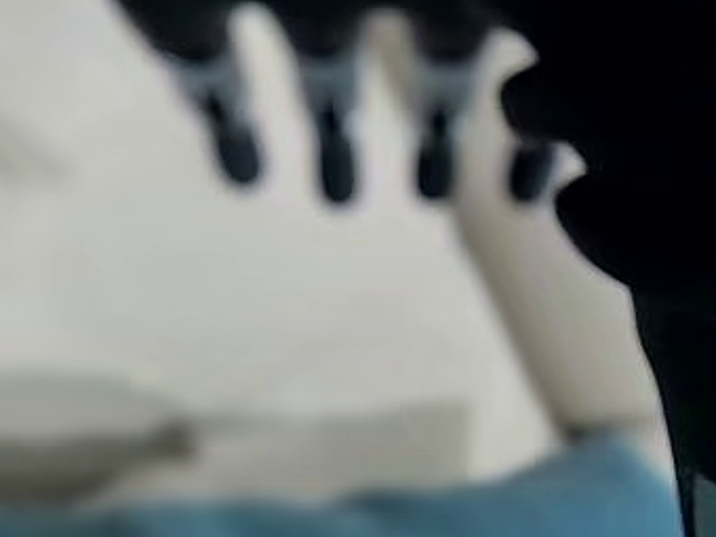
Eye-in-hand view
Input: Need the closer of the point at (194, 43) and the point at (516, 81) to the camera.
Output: The point at (516, 81)
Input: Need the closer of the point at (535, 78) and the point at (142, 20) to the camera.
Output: The point at (535, 78)
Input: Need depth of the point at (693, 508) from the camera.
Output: 8.5 cm
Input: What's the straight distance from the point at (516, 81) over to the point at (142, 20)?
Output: 5.8 cm
